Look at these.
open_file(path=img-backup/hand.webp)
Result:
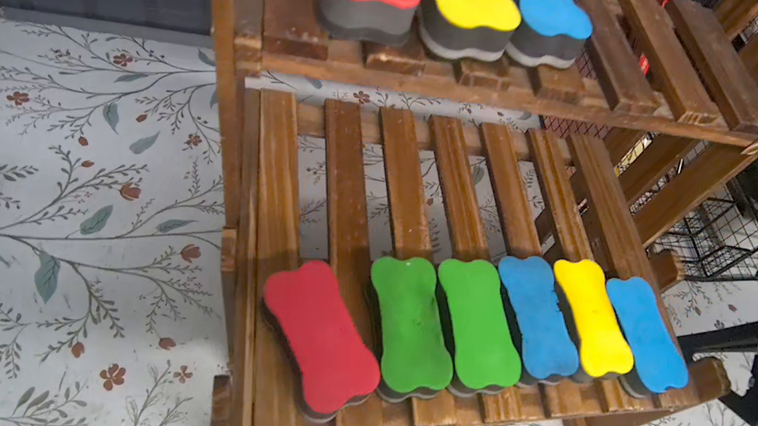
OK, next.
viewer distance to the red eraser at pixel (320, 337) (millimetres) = 239
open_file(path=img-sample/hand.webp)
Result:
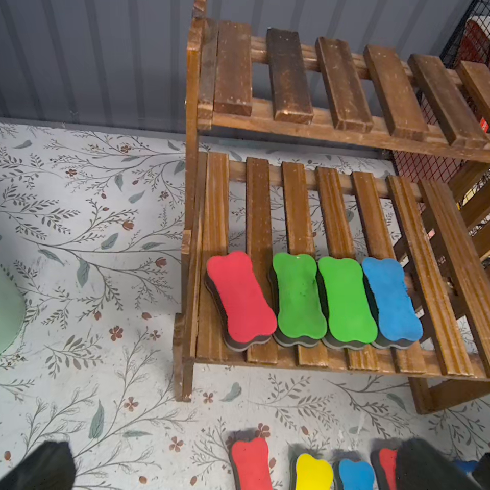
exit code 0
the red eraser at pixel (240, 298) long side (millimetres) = 70
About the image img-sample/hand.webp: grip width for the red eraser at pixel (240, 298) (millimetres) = 36
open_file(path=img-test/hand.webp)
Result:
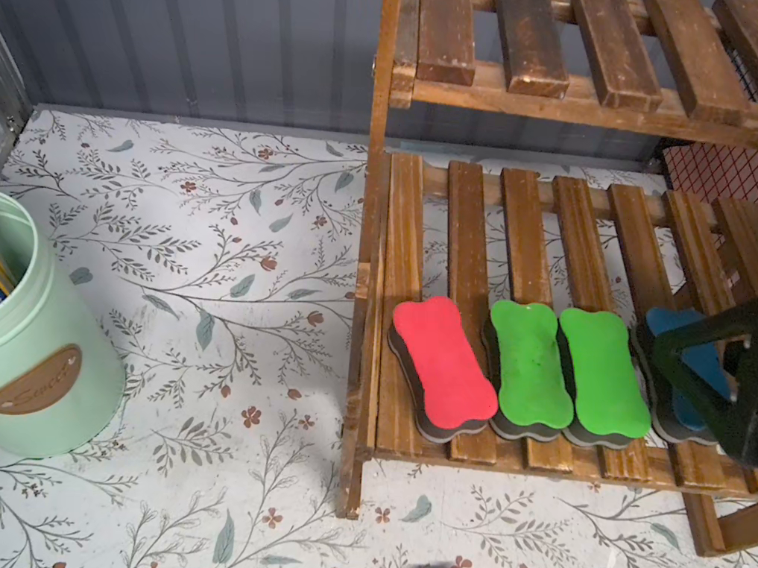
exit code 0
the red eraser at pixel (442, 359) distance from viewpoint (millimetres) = 257
